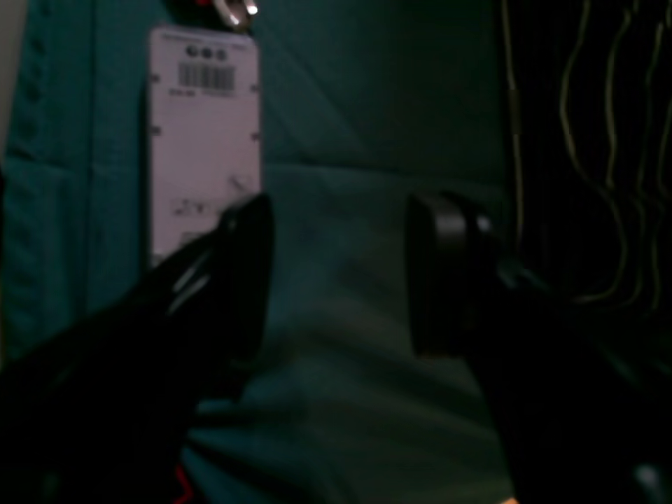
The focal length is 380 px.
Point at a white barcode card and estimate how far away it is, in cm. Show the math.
Pixel: (203, 114)
Endpoints: (150, 146), (259, 144)
Apparent size = √((259 - 150)² + (146 - 144)²) = 109 px
Real size ≈ 4.5 cm
Distance from the camera = focal length × real size / apparent size = 380 × 4.5 / 109 = 15.7 cm
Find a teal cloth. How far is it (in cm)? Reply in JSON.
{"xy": [355, 425], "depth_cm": 19.0}
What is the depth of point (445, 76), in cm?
22.6
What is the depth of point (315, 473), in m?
0.182
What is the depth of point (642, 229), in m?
0.255
